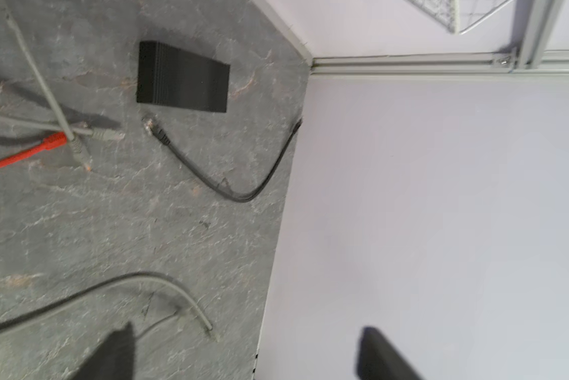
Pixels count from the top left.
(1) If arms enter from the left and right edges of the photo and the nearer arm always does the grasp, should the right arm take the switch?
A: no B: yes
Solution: A
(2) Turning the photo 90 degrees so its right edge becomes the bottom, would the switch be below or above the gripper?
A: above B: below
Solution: A
